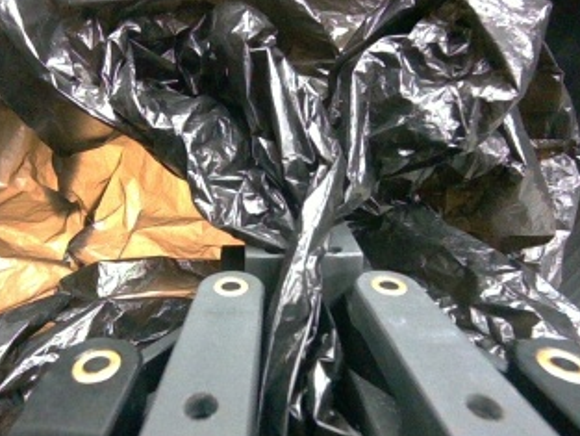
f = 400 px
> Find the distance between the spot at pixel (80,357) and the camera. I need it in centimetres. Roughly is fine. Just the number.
6
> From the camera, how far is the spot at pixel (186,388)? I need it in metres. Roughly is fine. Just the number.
0.05
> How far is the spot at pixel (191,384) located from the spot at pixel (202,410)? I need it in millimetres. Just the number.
4
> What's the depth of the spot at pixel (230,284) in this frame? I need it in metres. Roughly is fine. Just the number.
0.08
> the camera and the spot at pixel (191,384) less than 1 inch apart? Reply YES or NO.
NO
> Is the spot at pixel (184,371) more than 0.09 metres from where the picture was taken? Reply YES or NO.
NO
